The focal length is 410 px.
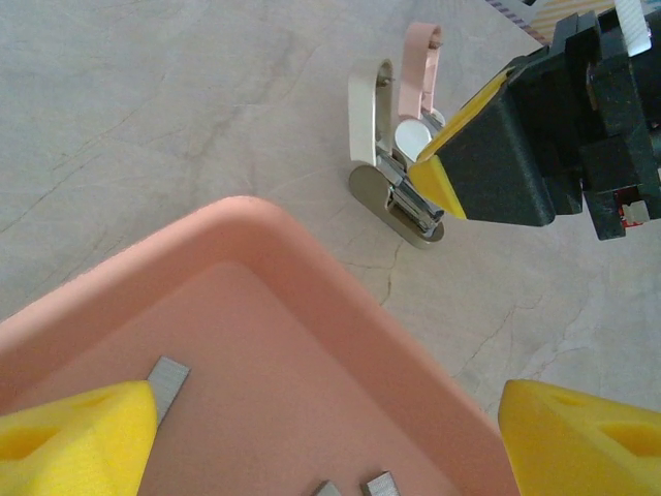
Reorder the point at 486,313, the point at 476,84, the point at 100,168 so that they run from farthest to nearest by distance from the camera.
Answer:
1. the point at 476,84
2. the point at 486,313
3. the point at 100,168

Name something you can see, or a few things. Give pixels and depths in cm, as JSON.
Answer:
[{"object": "orange tray", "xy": [310, 269], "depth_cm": 16.5}, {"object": "spare strips", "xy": [168, 379], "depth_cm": 15.1}]

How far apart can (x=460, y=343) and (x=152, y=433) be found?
0.171 metres

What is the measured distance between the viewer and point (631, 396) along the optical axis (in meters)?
0.251

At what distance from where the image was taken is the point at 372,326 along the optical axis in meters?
0.160

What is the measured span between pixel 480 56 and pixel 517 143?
0.307m

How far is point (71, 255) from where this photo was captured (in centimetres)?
16.5

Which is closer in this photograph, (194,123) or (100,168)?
(100,168)

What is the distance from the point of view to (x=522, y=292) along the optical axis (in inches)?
10.19

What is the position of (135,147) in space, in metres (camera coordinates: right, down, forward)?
(-0.095, -0.051, 0.202)

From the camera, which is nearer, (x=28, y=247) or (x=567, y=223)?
(x=28, y=247)

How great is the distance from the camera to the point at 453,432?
0.162m

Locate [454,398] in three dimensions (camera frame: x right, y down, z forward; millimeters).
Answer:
(49, 57, 153)

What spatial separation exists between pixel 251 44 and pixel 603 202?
0.235 metres

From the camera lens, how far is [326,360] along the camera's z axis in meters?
0.184

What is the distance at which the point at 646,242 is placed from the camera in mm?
352

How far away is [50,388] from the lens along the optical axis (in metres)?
0.140
